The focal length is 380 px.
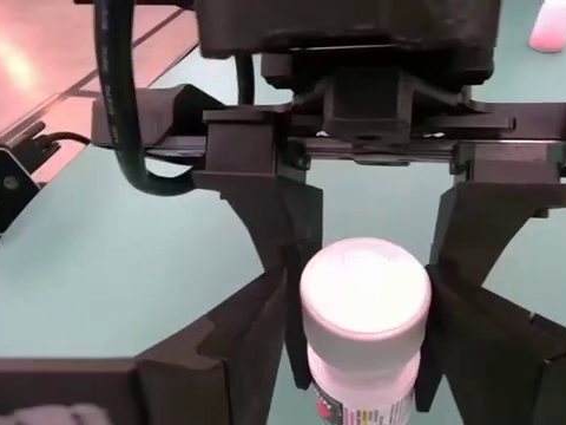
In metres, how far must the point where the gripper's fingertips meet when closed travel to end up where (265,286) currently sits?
0.03

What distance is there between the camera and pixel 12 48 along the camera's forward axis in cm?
278.2

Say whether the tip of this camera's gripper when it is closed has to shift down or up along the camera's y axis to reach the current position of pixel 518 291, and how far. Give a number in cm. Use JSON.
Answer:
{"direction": "down", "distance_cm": 2.2}

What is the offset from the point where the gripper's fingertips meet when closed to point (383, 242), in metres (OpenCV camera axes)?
(0.009, -0.010, 0.000)

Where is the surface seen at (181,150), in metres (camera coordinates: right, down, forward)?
(-0.031, -0.019, 0.121)

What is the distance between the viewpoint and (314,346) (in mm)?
99

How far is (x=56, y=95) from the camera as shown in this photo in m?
2.27

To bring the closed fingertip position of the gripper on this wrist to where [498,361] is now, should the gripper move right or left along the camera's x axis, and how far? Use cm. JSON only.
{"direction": "right", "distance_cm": 1.9}

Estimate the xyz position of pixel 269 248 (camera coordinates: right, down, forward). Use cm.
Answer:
(-0.4, 1.2, 12.4)

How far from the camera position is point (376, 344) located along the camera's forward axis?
0.287ft

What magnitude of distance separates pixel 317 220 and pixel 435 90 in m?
0.07

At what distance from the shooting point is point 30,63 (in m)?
2.61

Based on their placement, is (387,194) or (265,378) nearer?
(265,378)

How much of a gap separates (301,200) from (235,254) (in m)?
0.11

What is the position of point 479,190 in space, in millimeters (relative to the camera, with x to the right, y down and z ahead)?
(50, -6, 94)

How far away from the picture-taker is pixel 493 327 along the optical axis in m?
0.07

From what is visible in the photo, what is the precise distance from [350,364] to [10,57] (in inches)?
131.75

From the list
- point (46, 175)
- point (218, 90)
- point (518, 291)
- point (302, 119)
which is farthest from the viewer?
point (218, 90)

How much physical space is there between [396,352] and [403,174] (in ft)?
0.61

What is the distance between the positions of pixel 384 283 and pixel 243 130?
60mm

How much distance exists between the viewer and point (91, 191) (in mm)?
277

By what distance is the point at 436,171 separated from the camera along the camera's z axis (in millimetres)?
256

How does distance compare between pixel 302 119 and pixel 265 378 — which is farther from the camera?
pixel 302 119

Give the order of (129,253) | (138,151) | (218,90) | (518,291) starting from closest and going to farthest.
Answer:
(138,151), (518,291), (129,253), (218,90)

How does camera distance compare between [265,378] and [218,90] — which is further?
[218,90]

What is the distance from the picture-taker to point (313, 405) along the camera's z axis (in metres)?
0.16

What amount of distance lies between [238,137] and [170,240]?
5.56 inches
